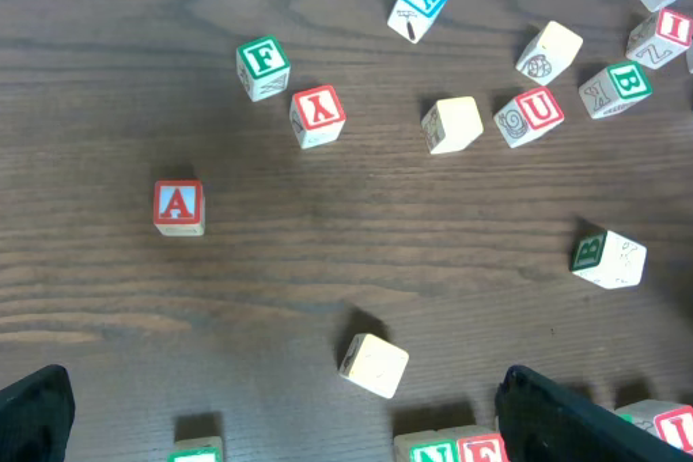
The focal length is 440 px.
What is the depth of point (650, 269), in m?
0.336
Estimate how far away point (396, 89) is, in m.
0.355
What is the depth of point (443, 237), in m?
0.328
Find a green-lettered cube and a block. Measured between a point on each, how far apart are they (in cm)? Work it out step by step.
Green-lettered cube: pixel (609, 256), depth ≈ 30.3 cm
Block: pixel (552, 50), depth ≈ 34.1 cm
Gap in the image plane ≈ 15.9 cm
Depth gap = 34.1 - 30.3 = 3.8 cm
Total distance = √(gap in the image plane² + depth gap²) = √(15.9² + 3.8²) = 16.3 cm
